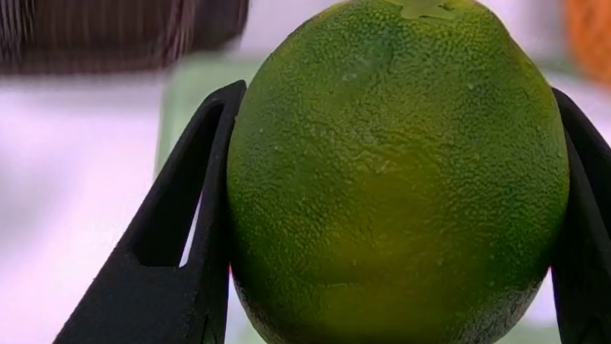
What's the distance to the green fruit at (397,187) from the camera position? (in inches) About 3.2 in.
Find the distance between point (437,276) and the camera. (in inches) Point (437,276) sits about 3.3 in away.
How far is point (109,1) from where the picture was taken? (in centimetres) Roughly 47.5 cm.
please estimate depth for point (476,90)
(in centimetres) It's 8.2 cm away.
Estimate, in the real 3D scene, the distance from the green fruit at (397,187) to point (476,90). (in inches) Just about 0.8 in.
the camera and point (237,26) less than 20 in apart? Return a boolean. true
